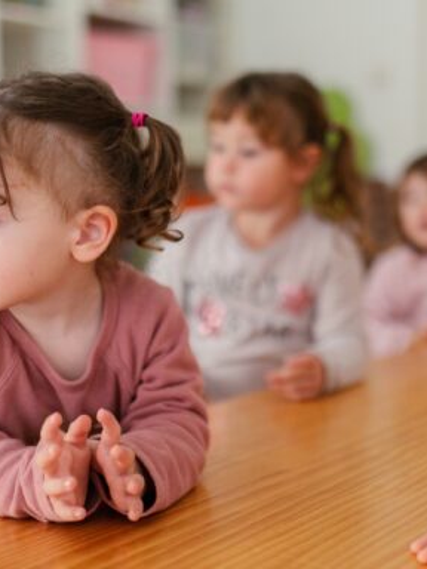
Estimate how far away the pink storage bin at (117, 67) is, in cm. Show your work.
Edge pixels: (130, 28), (130, 106)
Actual size ≈ 26.2 cm
Apparent size = 106 - 28 = 78 px
Focal length ≈ 1040 px
Distance = focal length * actual size / apparent size = 1040 * 26.2 / 78 = 349.3 cm
